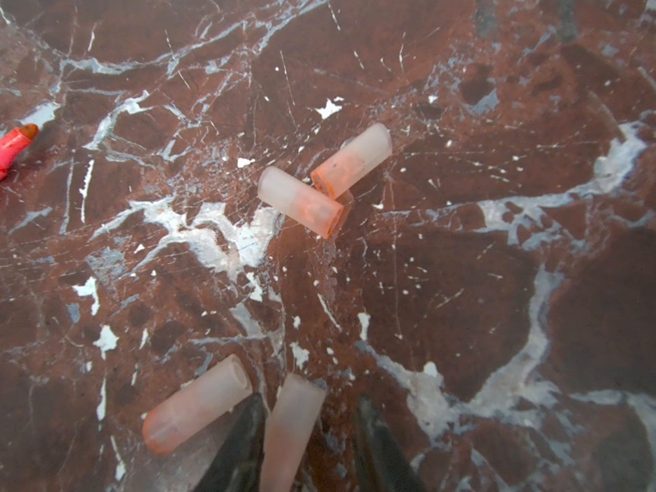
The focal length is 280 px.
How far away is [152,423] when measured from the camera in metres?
0.093

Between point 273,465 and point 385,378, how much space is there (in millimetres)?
49

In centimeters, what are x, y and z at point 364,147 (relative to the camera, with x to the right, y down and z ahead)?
(1.5, -4.0, 12.2)

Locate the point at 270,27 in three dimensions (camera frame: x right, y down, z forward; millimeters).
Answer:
(-33, -117, 157)

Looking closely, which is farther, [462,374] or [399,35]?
[399,35]

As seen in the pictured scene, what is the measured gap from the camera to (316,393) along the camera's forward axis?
0.100 meters

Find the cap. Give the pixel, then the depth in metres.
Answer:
[290,425], 0.096 metres

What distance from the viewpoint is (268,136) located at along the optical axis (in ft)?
0.451

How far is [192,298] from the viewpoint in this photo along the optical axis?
0.115 m

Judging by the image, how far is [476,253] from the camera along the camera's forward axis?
0.404 feet

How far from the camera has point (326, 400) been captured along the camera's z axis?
10.6cm

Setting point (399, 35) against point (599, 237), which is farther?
point (399, 35)

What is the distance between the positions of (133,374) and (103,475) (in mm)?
34

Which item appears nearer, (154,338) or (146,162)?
(154,338)

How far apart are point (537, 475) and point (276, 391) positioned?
0.312 ft

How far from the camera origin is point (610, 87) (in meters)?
0.147

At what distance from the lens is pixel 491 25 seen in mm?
158

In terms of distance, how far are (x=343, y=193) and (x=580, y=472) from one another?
128mm
